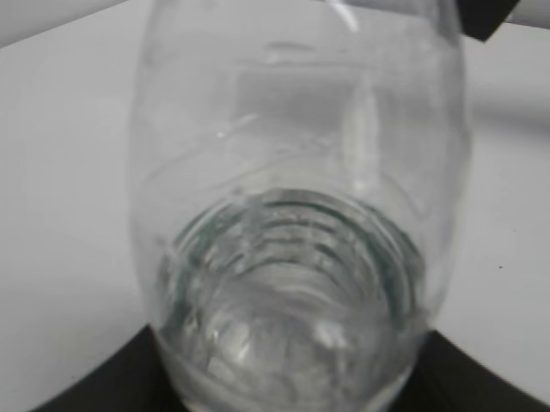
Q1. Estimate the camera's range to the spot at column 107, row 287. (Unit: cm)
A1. 17.6 cm

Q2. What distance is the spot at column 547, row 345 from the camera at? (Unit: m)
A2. 0.162 m

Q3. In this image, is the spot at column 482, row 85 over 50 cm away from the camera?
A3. no

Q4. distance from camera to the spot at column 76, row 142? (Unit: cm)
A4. 26.1 cm

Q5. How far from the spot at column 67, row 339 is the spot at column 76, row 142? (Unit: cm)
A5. 14.2 cm

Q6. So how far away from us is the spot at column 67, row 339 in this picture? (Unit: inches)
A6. 6.2 in

